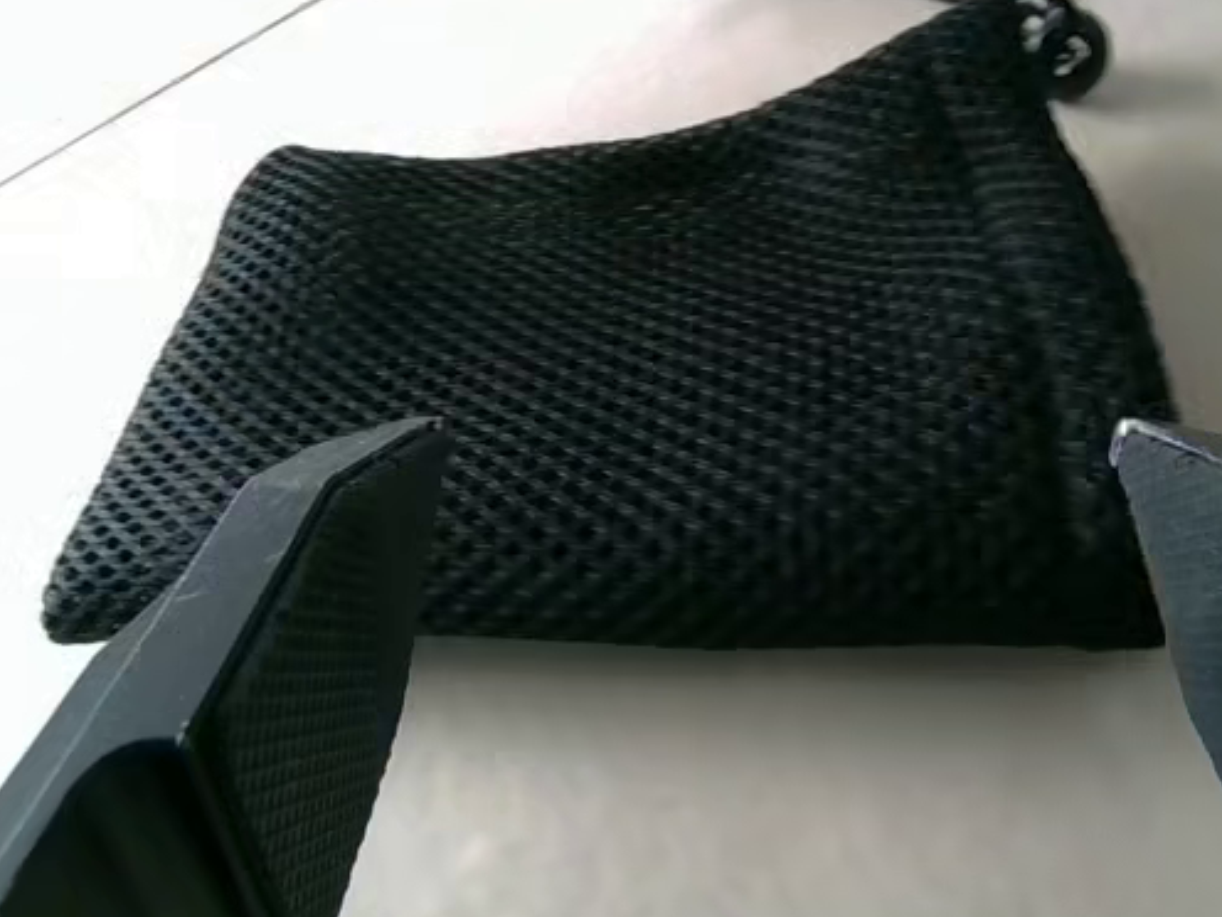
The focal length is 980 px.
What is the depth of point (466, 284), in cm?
16.4
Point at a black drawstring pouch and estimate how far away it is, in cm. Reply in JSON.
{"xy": [782, 373], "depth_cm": 14.0}
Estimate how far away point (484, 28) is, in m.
0.23
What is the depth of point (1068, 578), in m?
0.11
